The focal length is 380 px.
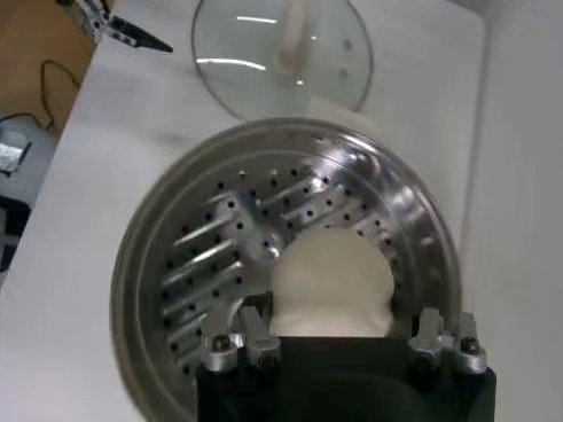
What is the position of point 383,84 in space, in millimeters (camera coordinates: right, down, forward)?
(170, -210, 618)

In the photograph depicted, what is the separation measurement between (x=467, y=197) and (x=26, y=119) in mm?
1058

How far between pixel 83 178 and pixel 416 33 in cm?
57.7

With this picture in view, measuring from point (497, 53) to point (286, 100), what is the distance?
15.77 inches

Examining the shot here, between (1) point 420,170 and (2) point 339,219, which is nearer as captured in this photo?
(2) point 339,219

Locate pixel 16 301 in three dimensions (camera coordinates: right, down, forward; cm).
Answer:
(-31.0, 10.6, 47.2)

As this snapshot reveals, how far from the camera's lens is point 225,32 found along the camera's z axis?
0.58 m

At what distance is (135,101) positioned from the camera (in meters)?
0.54

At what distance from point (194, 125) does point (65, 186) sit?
0.592ft

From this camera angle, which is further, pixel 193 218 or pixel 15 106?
pixel 15 106

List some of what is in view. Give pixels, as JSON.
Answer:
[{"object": "bun", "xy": [330, 282]}]

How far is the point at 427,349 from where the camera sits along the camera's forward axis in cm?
14.2

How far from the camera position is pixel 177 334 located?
352 millimetres

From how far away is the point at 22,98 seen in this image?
1.22 meters

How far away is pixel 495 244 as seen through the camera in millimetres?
524

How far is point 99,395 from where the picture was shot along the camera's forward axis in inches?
18.29

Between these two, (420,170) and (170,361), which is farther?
(420,170)

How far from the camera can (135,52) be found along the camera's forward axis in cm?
55.9
